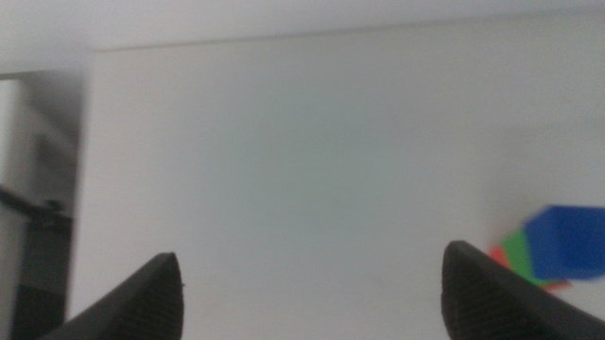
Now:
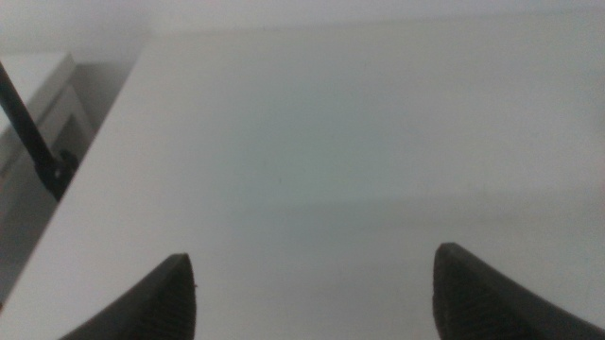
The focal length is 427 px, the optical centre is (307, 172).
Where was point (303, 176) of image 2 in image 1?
[259, 273]
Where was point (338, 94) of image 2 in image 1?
[288, 165]
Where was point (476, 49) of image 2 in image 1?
[416, 95]
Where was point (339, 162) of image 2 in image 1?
[287, 257]
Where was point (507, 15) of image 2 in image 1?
[454, 32]
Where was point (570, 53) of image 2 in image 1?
[498, 103]
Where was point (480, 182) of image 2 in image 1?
[391, 280]
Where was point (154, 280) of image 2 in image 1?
on the gripper
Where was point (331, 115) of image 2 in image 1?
[281, 195]
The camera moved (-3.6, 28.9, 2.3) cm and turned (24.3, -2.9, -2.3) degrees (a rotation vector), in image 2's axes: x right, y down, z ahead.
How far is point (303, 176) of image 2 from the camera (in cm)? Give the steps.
Same point in image 1: (259, 273)
Lens distortion: small
Without the rotation = (259, 273) rotated by (-24.3, 2.9, 2.3) degrees = (264, 497)
Parallax in y = 497 − 176 = 321 px
Pixels from centre = 497 − 172 = 325 px
Depth = (focal length × move down − pixels from centre × move ahead) ÷ parallax = (427 × 28.9 − 325 × 2.3) ÷ 321 = (12340.3 − 747.5) ÷ 321 = 11592.8 ÷ 321 = 36.1 cm
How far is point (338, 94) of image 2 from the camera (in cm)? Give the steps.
Same point in image 1: (288, 165)
Lens distortion: small
Without the rotation = (288, 165) rotated by (-24.3, 2.9, 2.3) degrees = (306, 356)
Parallax in y = 356 − 94 = 262 px
Pixels from centre = 356 − 172 = 184 px
Depth = (focal length × move down − pixels from centre × move ahead) ÷ parallax = (427 × 28.9 − 184 × 2.3) ÷ 262 = (12340.3 − 423.2) ÷ 262 = 11917.1 ÷ 262 = 45.5 cm
